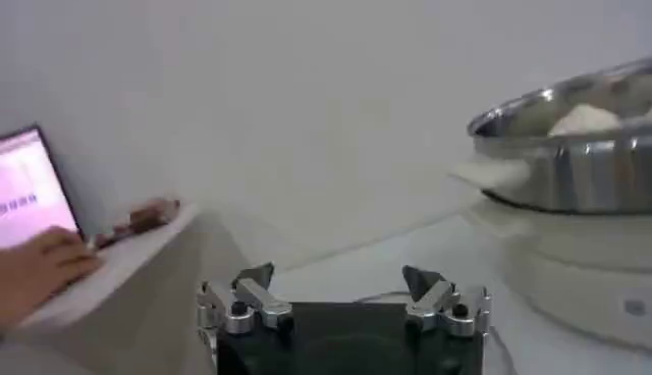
Say the depth of the surface at (x=383, y=148). Tell me briefly.

Along the camera's viewing axis, the surface at (x=383, y=148) is 66.0 centimetres out.

is the surface at (x=97, y=17) closer than 40 centimetres to the camera
Write 1 for yes and 0 for no.

0

How far is the surface at (x=575, y=64) from me, looking through this camera? Tell me briefly.

The depth of the surface at (x=575, y=64) is 60.1 centimetres.

